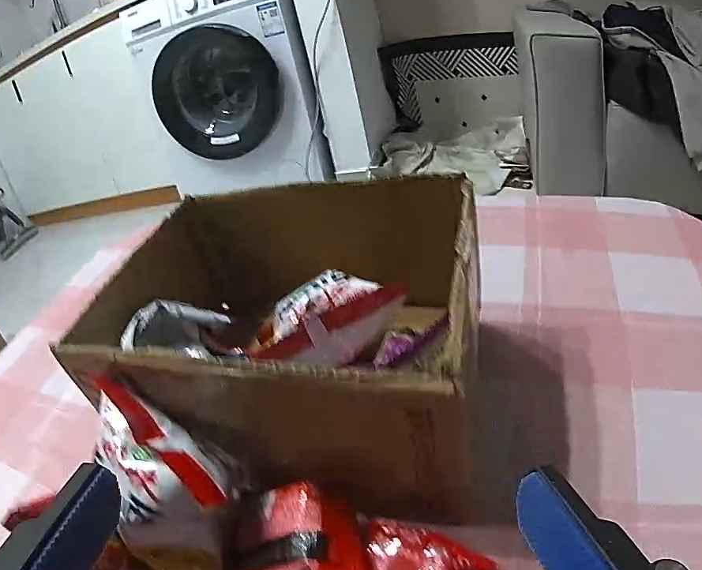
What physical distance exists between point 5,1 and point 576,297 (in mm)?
3503

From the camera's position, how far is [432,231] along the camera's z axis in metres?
0.335

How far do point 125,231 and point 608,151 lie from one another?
6.832 ft

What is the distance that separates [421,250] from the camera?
346 mm

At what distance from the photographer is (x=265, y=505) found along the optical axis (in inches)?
9.05

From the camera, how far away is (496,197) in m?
0.546

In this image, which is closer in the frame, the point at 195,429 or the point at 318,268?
the point at 195,429

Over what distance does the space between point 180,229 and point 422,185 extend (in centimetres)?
19.5

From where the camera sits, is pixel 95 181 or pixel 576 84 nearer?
pixel 576 84

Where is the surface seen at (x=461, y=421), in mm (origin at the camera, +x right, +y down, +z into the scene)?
(44, 53, 181)

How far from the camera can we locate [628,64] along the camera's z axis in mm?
1133

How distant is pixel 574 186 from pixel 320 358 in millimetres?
1392

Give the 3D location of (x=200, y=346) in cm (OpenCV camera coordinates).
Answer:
(-8.9, 3.6, 27.7)

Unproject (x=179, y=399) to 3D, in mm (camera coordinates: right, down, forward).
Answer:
(-86, 56, 227)

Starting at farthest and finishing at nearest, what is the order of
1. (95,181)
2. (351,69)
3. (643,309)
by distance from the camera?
(95,181), (351,69), (643,309)

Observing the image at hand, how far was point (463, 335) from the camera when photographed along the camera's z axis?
19.9cm

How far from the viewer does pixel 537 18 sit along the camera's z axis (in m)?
1.454

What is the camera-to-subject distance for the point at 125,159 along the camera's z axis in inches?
86.60

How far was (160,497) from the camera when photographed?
196 millimetres

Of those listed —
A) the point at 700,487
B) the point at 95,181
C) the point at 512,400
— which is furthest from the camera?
the point at 95,181

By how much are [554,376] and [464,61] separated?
2137 mm

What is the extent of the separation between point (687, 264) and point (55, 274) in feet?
7.739

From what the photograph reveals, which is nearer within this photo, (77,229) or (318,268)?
(318,268)
